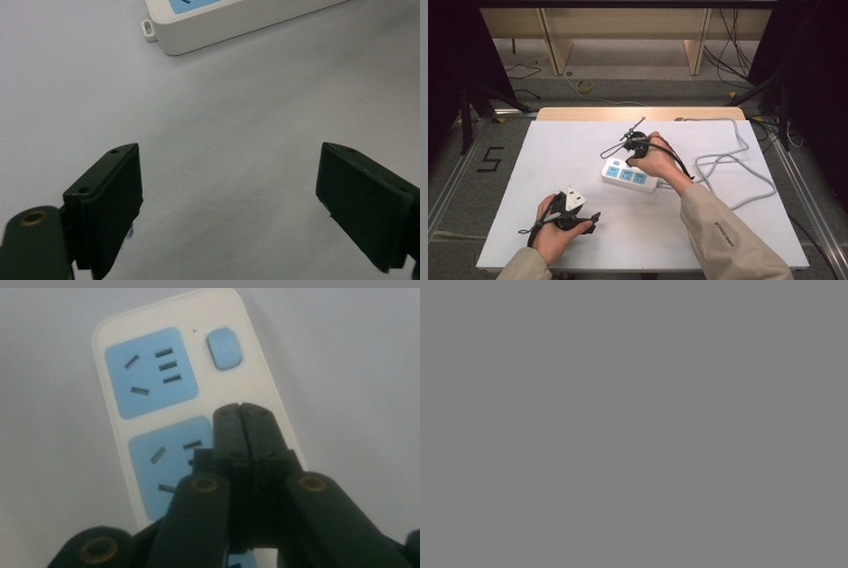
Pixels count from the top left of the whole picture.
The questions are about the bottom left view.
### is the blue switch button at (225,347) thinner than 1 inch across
Yes.

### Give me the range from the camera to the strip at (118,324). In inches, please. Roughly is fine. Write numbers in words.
Six inches.

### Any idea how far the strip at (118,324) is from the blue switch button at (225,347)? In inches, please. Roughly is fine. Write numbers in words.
Two inches.

